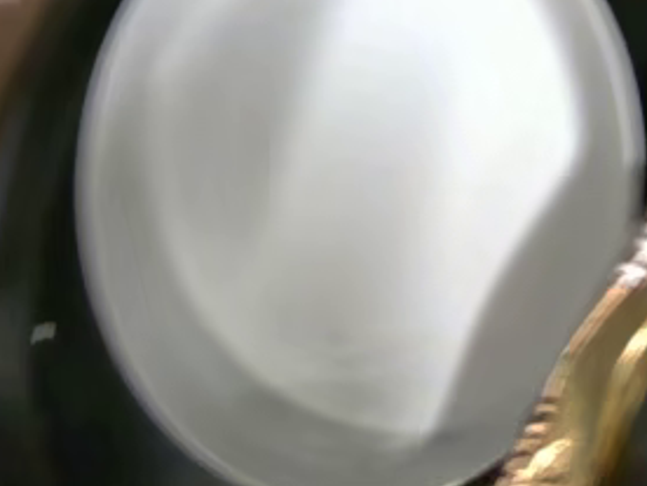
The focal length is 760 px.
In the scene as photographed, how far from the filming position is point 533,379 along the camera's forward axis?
0.655 feet

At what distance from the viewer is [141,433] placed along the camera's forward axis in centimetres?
29.5

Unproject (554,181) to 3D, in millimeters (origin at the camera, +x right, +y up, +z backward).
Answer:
(63, 17, -204)

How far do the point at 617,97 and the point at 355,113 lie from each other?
8.4 centimetres

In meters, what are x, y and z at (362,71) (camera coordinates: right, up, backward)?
(0.013, 0.053, -0.240)

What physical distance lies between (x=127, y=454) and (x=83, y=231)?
8.7 centimetres

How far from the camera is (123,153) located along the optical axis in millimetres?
286

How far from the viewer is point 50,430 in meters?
0.323

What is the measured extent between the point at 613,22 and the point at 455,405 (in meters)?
0.113

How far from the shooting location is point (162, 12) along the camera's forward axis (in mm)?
272

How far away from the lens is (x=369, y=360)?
23.7 centimetres

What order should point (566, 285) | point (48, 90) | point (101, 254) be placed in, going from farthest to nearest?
point (48, 90), point (101, 254), point (566, 285)

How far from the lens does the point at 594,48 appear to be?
0.192 m

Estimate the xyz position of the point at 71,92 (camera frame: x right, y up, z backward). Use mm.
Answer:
(-95, 57, -309)

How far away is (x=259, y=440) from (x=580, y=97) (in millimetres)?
146

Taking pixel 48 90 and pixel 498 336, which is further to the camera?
pixel 48 90

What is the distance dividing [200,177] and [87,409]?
10.9 centimetres

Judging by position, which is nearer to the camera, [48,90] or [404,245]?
[404,245]

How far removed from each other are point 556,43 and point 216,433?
161mm

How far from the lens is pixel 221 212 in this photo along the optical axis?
271 mm

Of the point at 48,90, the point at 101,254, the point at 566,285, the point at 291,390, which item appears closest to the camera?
the point at 566,285

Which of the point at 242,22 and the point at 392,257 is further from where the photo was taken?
the point at 242,22

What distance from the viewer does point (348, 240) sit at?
24.3 cm
